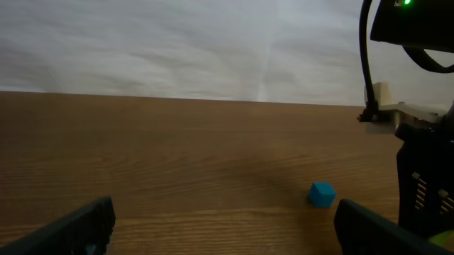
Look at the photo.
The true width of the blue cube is 37mm.
